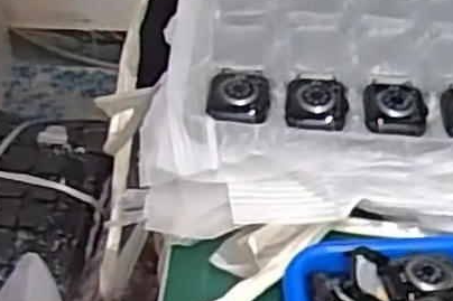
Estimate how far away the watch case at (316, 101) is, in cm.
51.3
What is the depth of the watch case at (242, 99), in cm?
51.6
